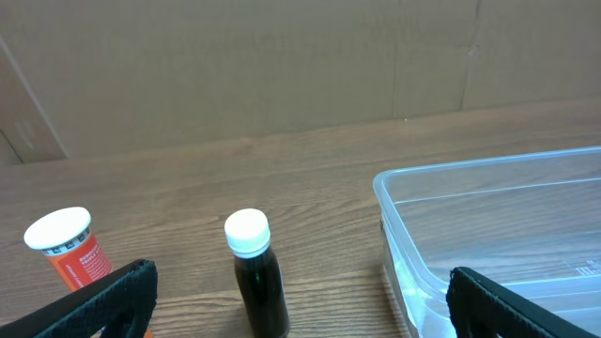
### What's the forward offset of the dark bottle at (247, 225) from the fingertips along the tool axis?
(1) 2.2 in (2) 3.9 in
(2) 3.9 in

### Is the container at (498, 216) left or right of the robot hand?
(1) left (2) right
(2) right

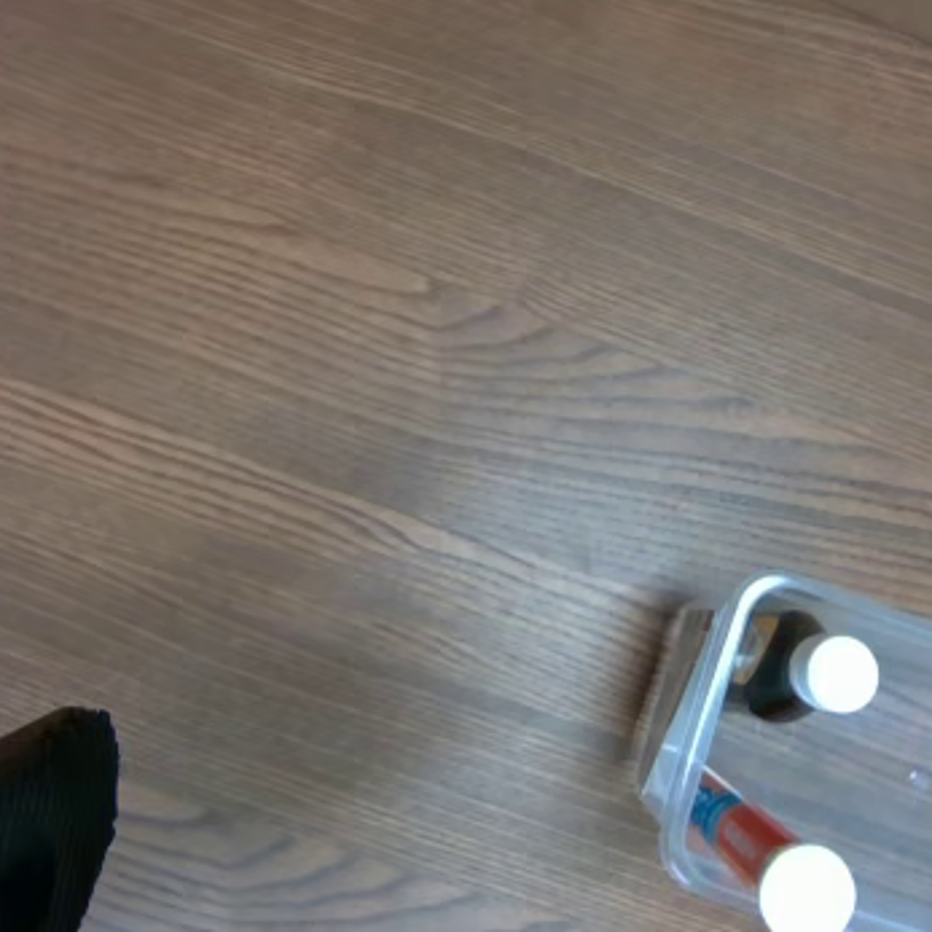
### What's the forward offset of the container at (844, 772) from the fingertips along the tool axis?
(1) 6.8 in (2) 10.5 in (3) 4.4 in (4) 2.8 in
(2) 10.5 in

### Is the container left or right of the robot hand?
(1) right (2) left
(1) right

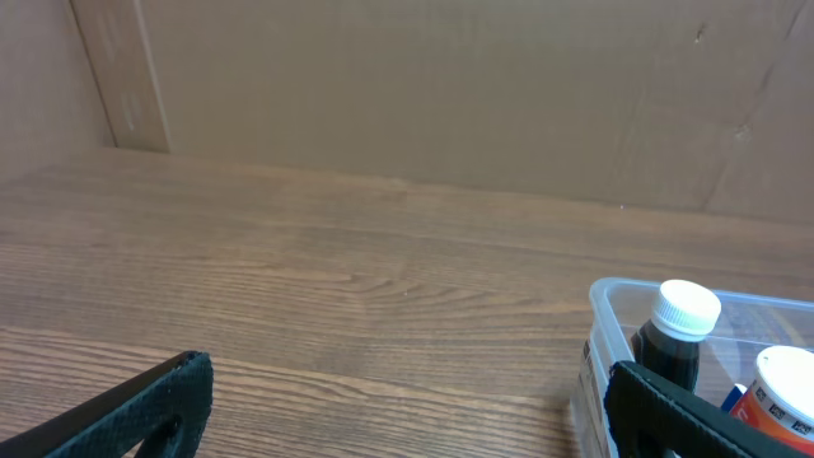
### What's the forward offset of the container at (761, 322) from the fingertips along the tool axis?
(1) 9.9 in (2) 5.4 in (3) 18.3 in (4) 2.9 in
(2) 5.4 in

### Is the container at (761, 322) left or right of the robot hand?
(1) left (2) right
(2) right

